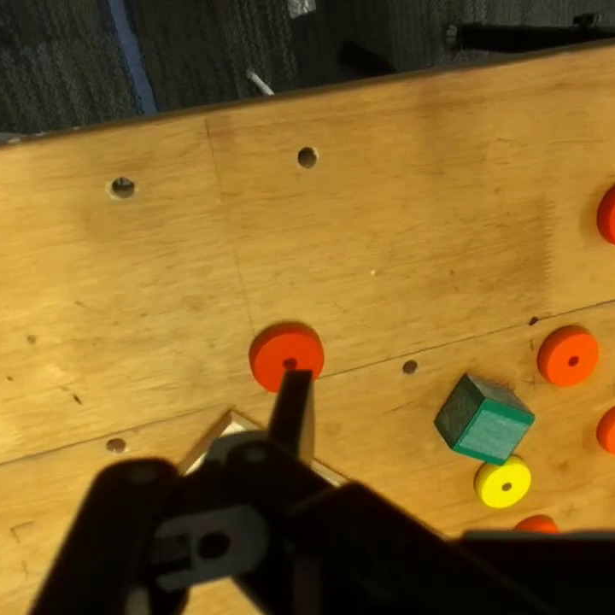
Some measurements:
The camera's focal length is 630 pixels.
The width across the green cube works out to 4.7 cm.
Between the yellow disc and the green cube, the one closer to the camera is the green cube.
